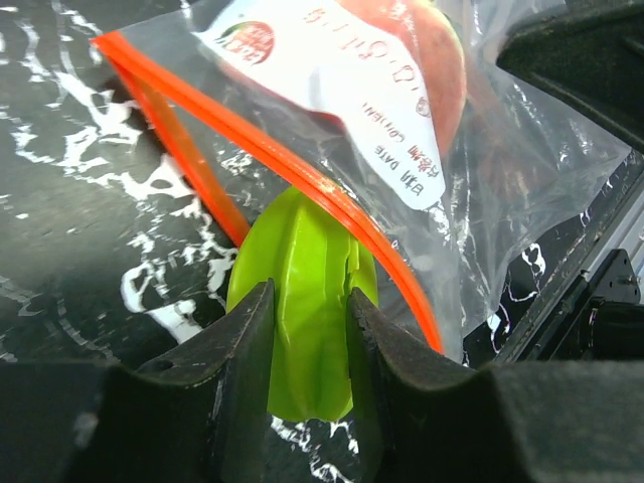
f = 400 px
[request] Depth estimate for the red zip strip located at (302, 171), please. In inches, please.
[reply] About 5.6 in
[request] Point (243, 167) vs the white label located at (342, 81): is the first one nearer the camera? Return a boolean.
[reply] False
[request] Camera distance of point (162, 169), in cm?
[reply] About 18.5 cm
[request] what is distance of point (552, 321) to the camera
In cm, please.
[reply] About 35.1 cm
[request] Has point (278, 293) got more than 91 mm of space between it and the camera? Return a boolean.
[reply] True
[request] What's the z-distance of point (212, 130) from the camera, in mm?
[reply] About 198 mm
